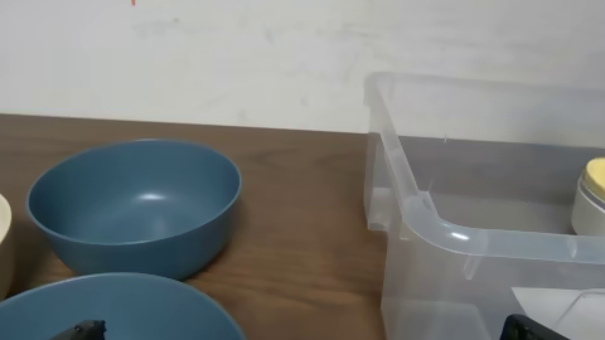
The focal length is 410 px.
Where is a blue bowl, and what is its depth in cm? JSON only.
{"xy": [131, 204], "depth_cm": 40.1}
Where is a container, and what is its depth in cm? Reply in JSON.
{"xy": [484, 145], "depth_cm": 43.9}
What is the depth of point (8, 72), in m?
0.569
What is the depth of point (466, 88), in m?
0.410
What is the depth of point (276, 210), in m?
0.426
